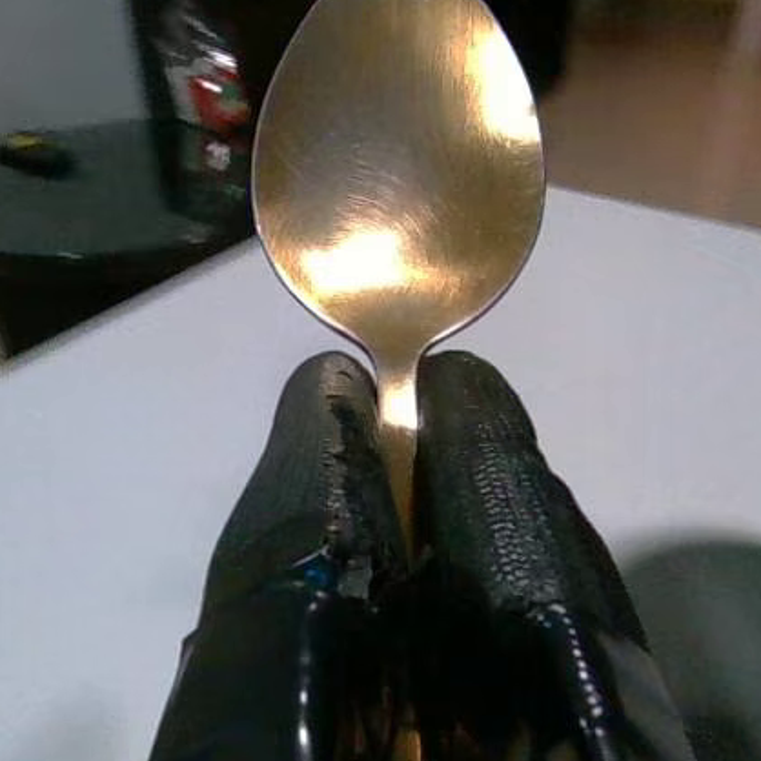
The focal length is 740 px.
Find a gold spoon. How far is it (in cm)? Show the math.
Position in the image: (397, 155)
Opposite edges: (251, 184), (507, 289)
Size in the image = √((507 - 251)² + (289 - 184)²) = 277 px
Real size ≈ 4.2 cm
Distance = focal length × real size / size in the image = 740 × 4.2 / 277 = 11.2 cm
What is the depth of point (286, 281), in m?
0.112
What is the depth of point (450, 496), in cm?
6.8
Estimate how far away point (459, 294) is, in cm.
10.8
